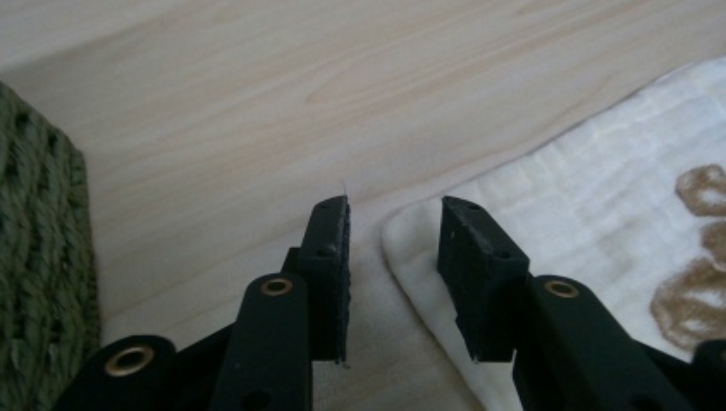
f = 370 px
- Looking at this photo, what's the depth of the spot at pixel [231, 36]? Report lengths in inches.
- Approx. 6.5 in
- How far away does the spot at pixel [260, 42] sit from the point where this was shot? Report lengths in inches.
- Approx. 6.4 in
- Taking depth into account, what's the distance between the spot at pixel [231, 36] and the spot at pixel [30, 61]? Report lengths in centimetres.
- Approx. 9.4 cm
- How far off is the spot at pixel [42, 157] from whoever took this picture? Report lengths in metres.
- Approx. 0.115 m
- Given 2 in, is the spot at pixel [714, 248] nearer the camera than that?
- No
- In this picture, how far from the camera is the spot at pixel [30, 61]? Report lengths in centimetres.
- Approx. 17.0 cm
